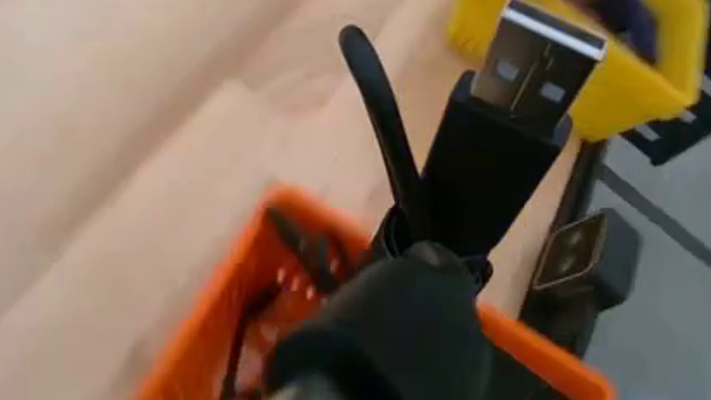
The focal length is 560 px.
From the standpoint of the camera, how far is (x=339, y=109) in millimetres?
331

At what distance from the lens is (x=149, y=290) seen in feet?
0.810

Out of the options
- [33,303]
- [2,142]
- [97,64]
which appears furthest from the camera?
[97,64]

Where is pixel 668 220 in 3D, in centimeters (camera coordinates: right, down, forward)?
(91.9, 6.0, 158.5)

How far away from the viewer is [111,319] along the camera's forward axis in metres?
0.236

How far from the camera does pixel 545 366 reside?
22.1cm

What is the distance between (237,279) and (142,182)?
0.318 ft

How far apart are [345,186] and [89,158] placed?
4.91 inches

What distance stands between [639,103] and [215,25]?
255mm

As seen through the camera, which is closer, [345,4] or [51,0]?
[51,0]

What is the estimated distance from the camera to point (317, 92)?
0.331 meters

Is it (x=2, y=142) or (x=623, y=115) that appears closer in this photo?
(x=2, y=142)

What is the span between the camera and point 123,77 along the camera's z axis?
0.289 metres

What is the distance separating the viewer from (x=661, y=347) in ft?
4.455

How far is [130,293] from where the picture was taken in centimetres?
24.4

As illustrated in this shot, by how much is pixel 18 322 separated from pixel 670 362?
4.945 feet

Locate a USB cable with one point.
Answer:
[499, 122]

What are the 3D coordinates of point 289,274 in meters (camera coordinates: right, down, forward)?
(-0.026, 0.030, 0.227)
